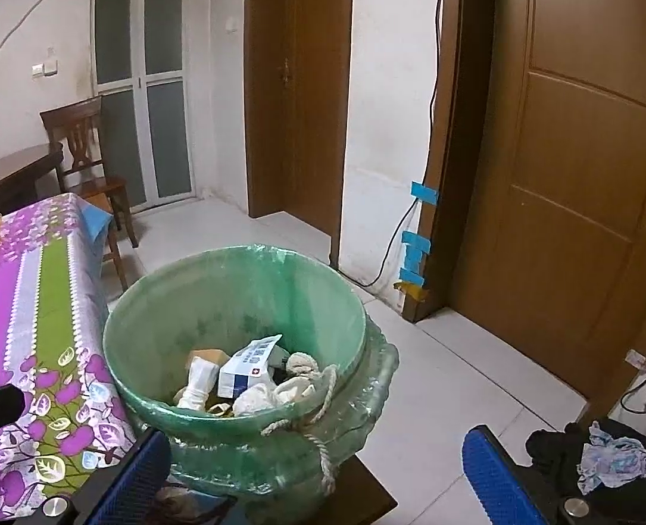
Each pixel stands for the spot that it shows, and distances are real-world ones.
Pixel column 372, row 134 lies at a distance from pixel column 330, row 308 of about 116.4 centimetres.
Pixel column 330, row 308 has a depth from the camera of 38.8 centimetres.
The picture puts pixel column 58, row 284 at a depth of 33.6 centimetres.
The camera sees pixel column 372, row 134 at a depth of 139.1 centimetres.
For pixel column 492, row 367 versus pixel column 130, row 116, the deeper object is pixel column 130, row 116.
